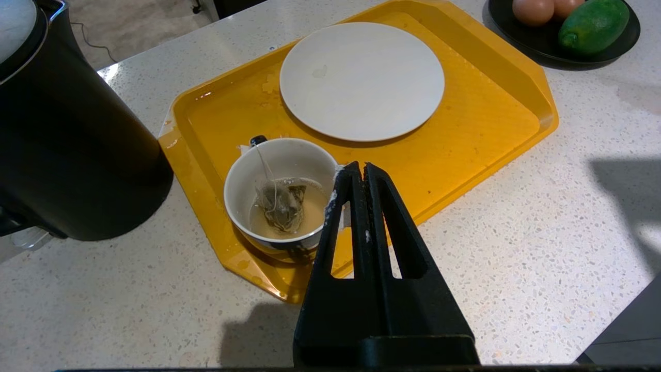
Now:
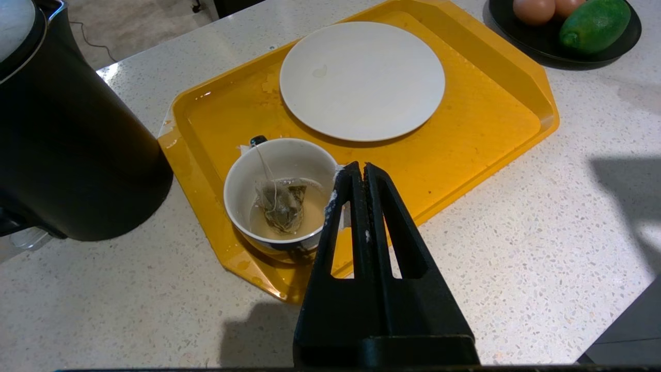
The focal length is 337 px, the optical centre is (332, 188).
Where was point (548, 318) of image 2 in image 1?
[547, 317]
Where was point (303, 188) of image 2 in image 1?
[303, 188]
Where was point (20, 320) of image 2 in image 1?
[20, 320]
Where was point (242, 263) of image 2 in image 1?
[242, 263]
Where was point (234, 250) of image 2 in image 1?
[234, 250]
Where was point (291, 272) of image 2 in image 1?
[291, 271]
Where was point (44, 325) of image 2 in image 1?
[44, 324]
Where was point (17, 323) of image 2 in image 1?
[18, 322]
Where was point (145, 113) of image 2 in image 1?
[146, 113]
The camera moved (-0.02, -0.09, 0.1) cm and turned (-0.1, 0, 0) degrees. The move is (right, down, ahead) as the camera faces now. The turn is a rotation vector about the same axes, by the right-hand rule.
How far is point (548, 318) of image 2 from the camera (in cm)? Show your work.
Match in image 1: (547, 317)
Lens distortion: small
With the camera's turn undone = (547, 317) rotated by (0.1, 0, 0) degrees = (547, 316)
Shift in y = 316 - 318 = -2 px, too small to triangulate
Depth ≈ 29.6 cm
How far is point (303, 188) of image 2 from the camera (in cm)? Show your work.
Match in image 1: (303, 188)
Lens distortion: small
With the camera's turn undone = (303, 188) rotated by (0.1, 0, 0) degrees = (303, 187)
Shift in y = 187 - 188 = -1 px, too small to triangulate
Depth ≈ 31.3 cm
